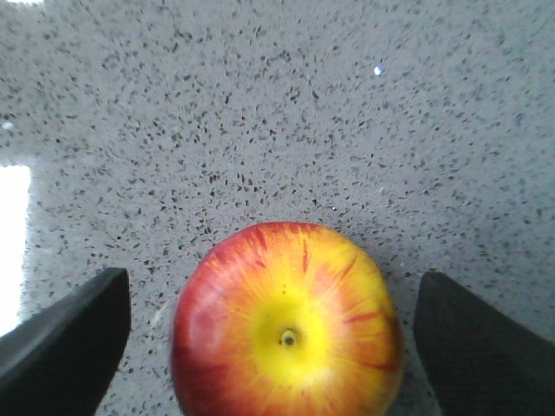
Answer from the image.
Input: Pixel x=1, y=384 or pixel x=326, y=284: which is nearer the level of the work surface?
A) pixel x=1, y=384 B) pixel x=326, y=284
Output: B)
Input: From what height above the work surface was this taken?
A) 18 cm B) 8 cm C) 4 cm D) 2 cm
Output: A)
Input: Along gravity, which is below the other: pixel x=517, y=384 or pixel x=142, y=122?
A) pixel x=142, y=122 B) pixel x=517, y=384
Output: A)
